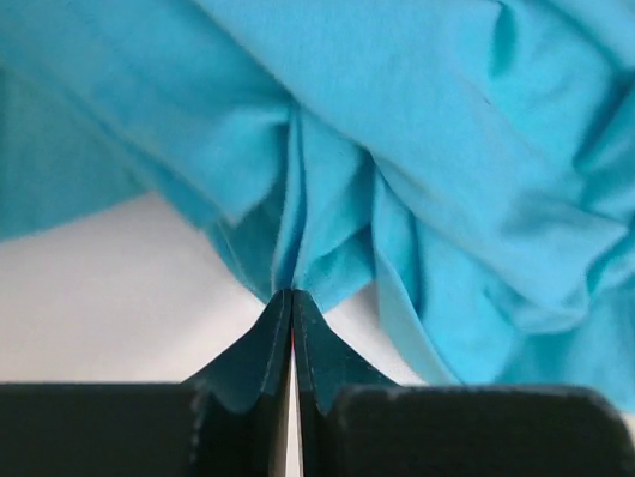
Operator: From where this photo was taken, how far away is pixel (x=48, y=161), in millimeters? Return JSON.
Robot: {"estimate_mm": 143}
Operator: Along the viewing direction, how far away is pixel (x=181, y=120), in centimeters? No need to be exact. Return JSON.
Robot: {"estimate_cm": 14}
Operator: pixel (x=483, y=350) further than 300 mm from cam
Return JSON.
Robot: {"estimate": false}
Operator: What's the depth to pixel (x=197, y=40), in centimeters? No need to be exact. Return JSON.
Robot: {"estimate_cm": 13}
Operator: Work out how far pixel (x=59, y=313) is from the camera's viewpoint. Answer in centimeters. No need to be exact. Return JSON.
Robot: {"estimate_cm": 18}
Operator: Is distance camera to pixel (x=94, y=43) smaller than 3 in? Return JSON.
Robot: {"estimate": false}
